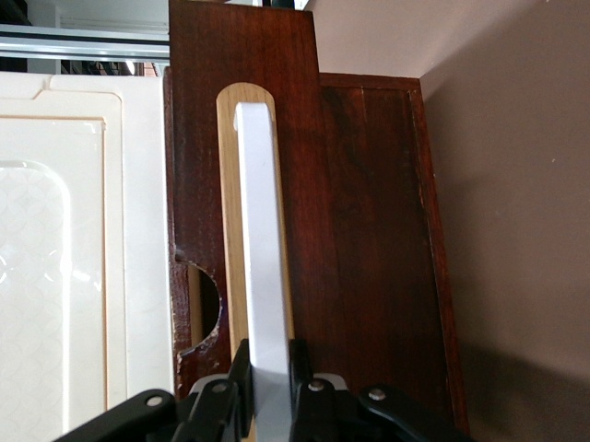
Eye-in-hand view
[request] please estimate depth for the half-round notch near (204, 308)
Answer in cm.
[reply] 24.3
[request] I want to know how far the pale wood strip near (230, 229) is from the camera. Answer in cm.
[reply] 16.9
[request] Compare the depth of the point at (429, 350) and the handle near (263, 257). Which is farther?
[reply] point at (429, 350)
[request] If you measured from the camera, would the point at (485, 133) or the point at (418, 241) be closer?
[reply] point at (485, 133)
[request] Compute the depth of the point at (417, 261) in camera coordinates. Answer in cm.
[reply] 27.9
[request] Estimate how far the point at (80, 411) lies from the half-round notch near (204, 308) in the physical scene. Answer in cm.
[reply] 9.6
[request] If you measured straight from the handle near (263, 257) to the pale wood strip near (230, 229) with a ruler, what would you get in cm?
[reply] 3.0
